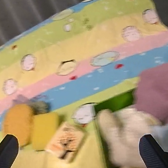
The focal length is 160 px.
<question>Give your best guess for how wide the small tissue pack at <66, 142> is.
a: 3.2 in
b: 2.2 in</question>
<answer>b</answer>
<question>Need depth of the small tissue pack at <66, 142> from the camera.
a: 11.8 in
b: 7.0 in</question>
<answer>a</answer>
